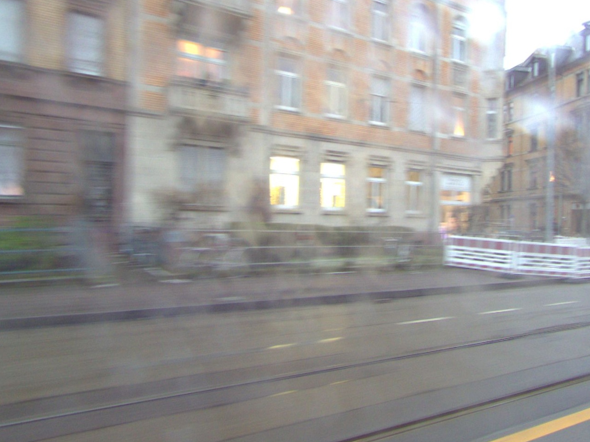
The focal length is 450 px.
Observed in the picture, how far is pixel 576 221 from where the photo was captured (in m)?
13.7

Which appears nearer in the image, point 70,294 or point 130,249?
point 70,294

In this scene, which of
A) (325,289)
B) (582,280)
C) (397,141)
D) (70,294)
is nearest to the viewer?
(70,294)

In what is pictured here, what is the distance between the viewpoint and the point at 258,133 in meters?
18.2

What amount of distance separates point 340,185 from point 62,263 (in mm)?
12489

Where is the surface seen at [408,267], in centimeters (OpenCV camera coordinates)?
(373, 146, 1497)

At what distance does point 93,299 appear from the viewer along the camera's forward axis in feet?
26.6

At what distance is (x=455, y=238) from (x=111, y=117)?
12211mm

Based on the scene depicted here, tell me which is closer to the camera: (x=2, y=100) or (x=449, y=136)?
(x=2, y=100)

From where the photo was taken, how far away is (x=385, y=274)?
42.4ft

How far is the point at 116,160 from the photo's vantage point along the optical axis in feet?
51.4

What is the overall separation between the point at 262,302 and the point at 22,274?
523 cm

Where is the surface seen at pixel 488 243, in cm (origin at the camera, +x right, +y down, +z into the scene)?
(601, 66, 1411)

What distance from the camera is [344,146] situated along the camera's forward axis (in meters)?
20.5

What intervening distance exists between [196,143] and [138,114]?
229cm

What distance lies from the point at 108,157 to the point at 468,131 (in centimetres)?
1805

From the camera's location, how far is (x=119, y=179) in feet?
51.5

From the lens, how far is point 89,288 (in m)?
9.20

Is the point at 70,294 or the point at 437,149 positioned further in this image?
the point at 437,149

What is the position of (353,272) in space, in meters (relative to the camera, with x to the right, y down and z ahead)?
(1.66, 1.39, 12.88)

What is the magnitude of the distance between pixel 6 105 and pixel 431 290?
14526mm

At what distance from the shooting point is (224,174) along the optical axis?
17.6 metres

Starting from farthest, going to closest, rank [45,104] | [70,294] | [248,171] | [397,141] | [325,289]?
[397,141], [248,171], [45,104], [325,289], [70,294]
